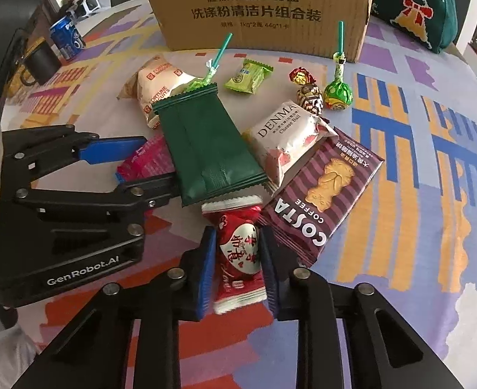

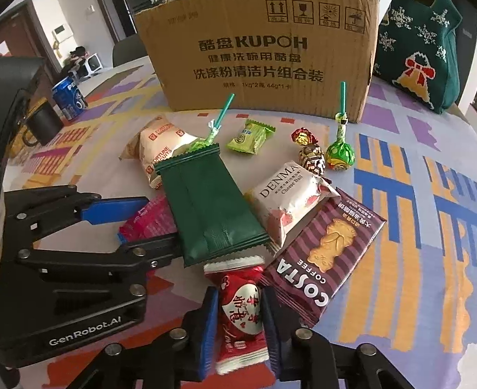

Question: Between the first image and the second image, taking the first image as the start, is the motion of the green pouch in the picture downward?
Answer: yes

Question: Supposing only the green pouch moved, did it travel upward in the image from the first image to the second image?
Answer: no

